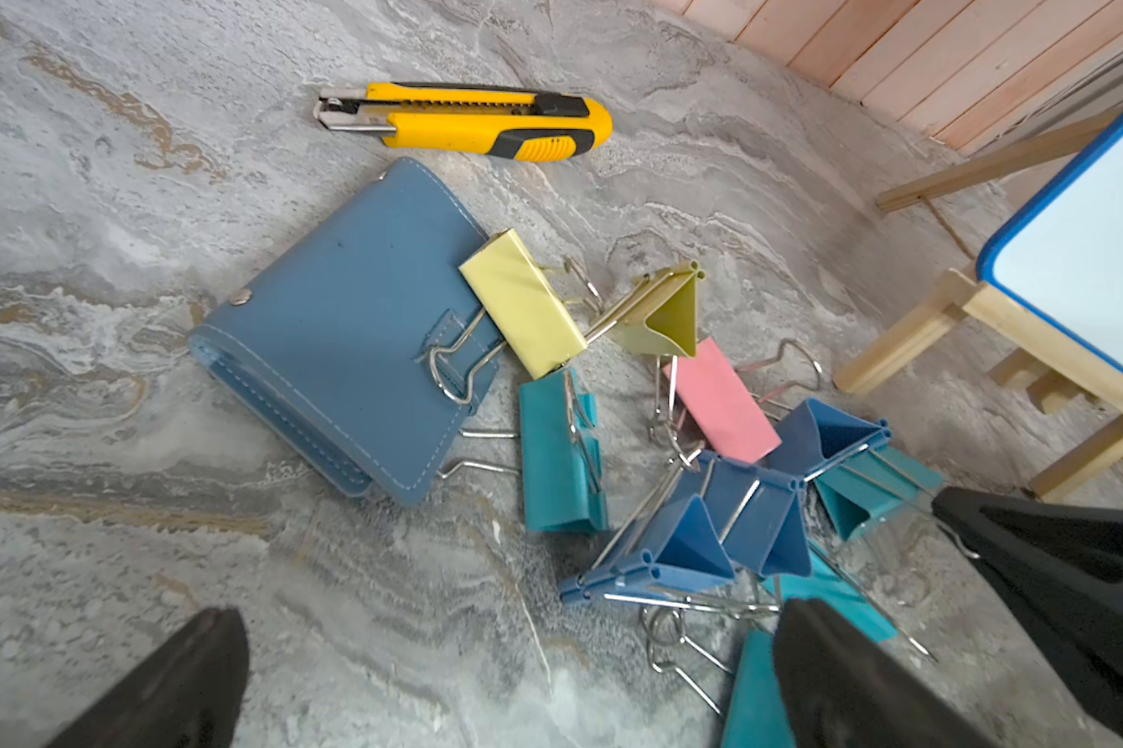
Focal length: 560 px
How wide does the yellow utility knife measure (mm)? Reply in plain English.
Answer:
Maybe 30 mm.
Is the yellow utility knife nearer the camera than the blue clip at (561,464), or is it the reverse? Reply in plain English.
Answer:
That's the blue clip.
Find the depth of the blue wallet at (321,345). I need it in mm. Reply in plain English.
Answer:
Looks like 169 mm.
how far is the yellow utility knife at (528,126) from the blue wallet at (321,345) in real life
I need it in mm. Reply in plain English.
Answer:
approx 146 mm
